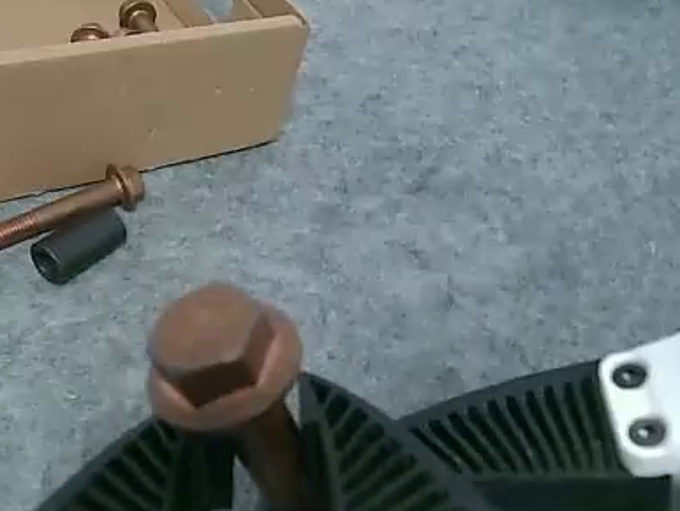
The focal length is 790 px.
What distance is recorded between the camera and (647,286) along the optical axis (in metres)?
0.384

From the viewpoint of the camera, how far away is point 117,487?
102 mm

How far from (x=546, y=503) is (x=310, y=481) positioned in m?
0.044

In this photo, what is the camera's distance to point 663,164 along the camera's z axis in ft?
1.512

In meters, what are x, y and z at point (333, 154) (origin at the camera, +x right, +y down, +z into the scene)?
(-0.003, -0.050, 0.396)

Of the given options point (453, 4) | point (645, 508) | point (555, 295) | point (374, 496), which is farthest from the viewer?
point (453, 4)

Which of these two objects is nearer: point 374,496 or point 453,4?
point 374,496

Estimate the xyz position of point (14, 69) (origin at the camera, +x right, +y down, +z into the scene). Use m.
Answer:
(-0.117, -0.067, 0.282)

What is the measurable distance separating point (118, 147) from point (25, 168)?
1.55 inches

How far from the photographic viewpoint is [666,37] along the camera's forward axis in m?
0.581

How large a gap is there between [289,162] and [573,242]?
0.469ft

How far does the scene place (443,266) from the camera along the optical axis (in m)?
0.359

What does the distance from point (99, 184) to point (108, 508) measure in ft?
0.810

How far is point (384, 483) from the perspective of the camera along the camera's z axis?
4.08 inches

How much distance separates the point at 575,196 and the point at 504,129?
57mm

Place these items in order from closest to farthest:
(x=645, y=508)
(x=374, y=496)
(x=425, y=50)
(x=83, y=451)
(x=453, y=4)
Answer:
(x=374, y=496)
(x=645, y=508)
(x=83, y=451)
(x=425, y=50)
(x=453, y=4)

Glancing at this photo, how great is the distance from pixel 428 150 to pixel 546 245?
0.259ft

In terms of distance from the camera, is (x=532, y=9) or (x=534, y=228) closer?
(x=534, y=228)

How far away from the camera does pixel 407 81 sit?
0.459m

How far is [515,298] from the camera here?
14.02 inches

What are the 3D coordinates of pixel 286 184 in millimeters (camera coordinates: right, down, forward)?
(-25, -34, 373)

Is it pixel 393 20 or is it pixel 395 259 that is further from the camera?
pixel 393 20

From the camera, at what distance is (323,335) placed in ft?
1.031
